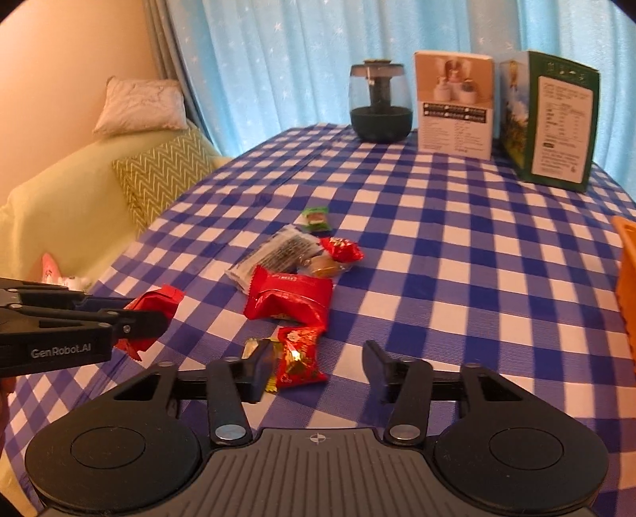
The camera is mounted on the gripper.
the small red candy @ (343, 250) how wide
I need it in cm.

2.1

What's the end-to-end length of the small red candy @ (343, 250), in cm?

3.4

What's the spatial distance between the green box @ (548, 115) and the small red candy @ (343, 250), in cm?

36.3

